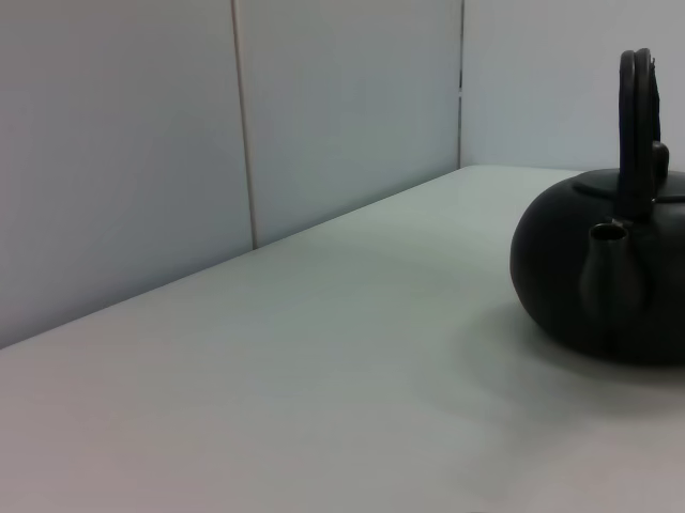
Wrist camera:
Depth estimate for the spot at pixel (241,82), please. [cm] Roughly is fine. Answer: Depth: 54 centimetres.
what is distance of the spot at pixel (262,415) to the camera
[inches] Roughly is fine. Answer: Estimated at 12 inches.
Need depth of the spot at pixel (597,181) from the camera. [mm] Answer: The depth is 349 millimetres.
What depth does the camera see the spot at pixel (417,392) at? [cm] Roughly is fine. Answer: Somewhere near 33 centimetres.
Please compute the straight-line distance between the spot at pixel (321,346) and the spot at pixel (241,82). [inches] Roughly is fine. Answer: 10 inches
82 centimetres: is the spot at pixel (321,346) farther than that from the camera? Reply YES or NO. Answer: NO
